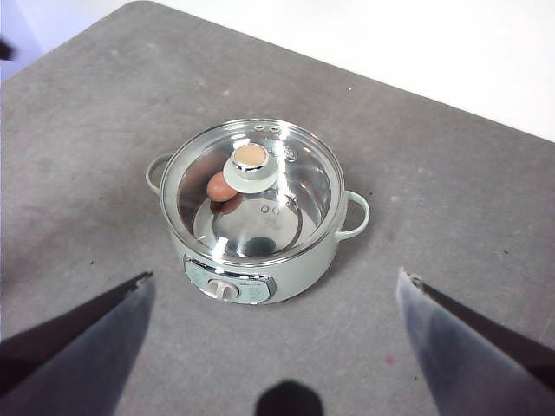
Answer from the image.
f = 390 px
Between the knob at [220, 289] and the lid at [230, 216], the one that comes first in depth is the knob.
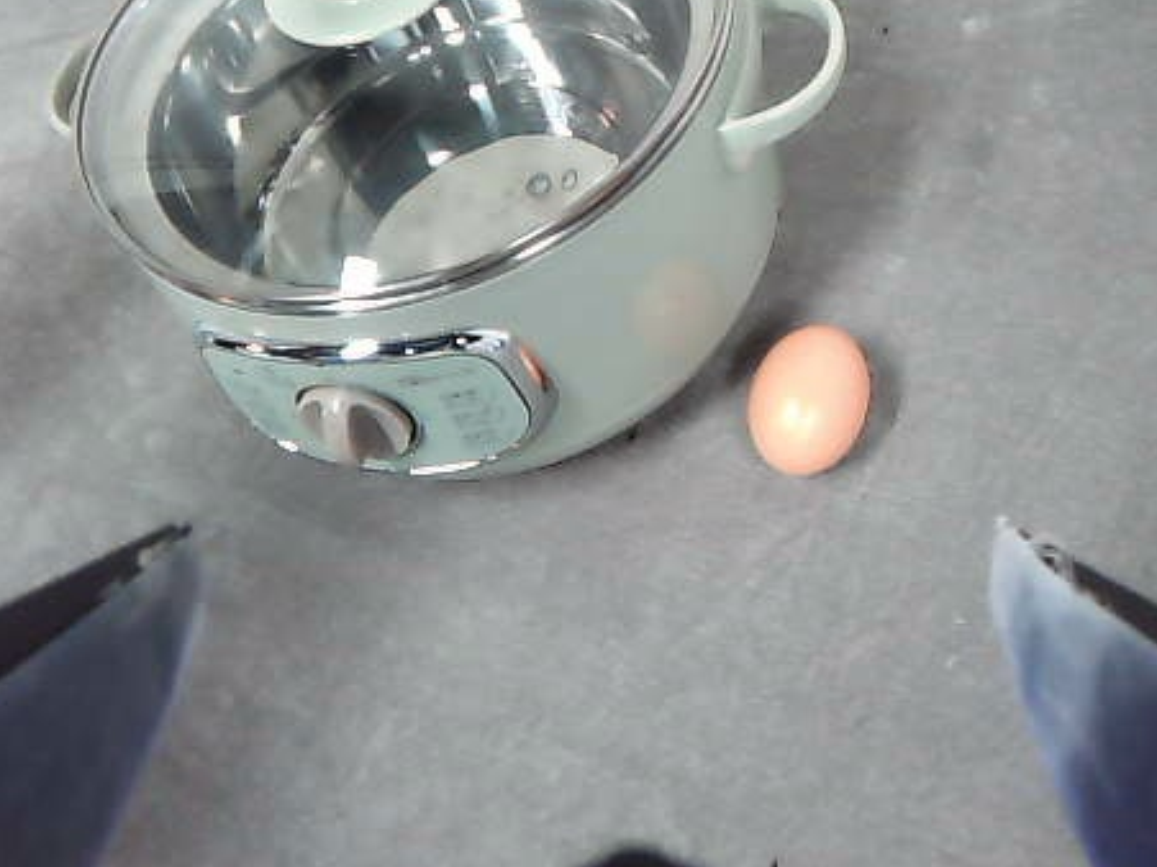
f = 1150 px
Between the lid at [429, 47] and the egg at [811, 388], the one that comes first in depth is the egg.
